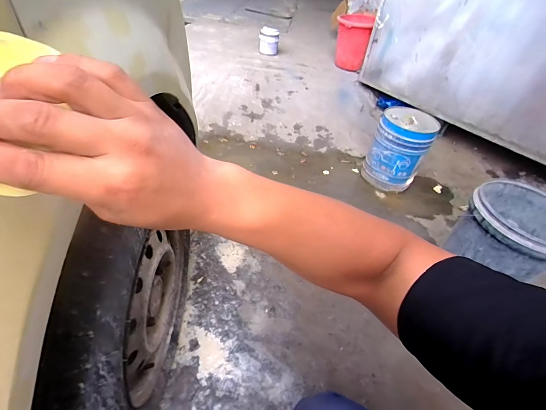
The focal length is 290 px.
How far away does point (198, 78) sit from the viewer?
6.543ft

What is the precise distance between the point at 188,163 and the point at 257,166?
4.711 ft

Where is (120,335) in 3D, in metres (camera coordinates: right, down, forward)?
(-0.198, 0.169, 0.376)

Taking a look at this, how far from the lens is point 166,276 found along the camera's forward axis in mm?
670

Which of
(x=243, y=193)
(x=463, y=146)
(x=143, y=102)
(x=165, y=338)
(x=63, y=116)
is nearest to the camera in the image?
(x=63, y=116)

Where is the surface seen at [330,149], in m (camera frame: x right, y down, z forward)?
(0.345, -0.334, 1.739)

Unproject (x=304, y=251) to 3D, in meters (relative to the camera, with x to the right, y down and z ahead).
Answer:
(0.028, 0.040, 0.255)

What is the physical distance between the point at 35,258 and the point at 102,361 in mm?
196

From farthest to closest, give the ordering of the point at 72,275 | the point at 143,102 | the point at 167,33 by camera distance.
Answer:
the point at 167,33 > the point at 72,275 > the point at 143,102

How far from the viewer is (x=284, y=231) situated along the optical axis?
0.772 ft

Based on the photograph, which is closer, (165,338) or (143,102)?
(143,102)

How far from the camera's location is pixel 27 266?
214 mm

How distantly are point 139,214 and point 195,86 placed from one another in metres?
1.934

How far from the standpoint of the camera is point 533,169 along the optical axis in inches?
62.78

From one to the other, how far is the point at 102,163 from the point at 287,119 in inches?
70.70

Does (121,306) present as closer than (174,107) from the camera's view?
Yes

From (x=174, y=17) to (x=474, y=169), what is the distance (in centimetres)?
189.0

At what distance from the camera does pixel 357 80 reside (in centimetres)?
220.5

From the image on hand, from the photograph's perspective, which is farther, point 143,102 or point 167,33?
point 167,33

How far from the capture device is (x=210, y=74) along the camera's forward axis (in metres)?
2.070

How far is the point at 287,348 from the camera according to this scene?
86.5cm

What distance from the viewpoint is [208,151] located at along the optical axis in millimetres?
1596

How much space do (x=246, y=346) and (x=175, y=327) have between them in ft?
0.712
